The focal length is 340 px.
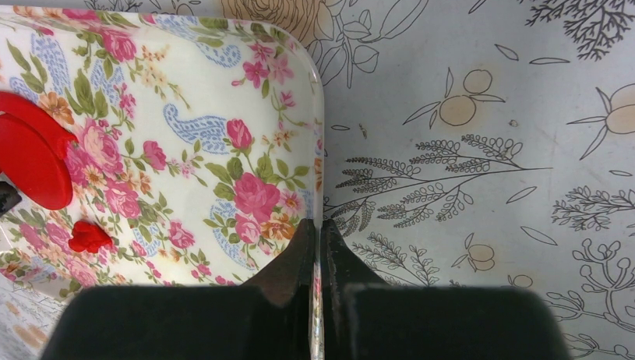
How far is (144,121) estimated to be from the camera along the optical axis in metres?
0.16

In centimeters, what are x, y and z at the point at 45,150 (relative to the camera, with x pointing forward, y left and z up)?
(19.4, 15.7, 1.7)

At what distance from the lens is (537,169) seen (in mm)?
113

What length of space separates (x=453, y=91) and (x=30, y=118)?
0.22 m

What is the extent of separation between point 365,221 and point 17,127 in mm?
204

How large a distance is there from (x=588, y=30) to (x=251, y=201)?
136mm

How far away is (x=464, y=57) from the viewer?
10.6 cm

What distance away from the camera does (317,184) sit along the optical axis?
0.14 m

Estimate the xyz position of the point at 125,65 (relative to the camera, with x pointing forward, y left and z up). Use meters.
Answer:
(0.150, 0.085, 0.051)

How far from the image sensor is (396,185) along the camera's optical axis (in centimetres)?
13.5

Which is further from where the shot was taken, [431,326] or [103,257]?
[103,257]

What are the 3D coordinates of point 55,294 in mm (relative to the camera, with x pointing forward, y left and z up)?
(274, 215, -94)

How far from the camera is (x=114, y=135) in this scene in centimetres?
17.2

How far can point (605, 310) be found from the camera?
5.01 inches

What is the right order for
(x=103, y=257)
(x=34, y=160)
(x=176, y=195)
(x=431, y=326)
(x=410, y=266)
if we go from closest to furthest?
(x=431, y=326) → (x=410, y=266) → (x=176, y=195) → (x=34, y=160) → (x=103, y=257)

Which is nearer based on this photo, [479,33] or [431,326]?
[431,326]

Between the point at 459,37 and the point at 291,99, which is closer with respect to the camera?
the point at 459,37

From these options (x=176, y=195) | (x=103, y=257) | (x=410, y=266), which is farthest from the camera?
(x=103, y=257)

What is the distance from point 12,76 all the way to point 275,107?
16.0 cm

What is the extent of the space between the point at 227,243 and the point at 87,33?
116 mm

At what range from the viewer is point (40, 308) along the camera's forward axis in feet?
1.13

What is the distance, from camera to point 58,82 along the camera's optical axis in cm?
17.1

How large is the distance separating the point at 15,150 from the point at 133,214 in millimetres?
85
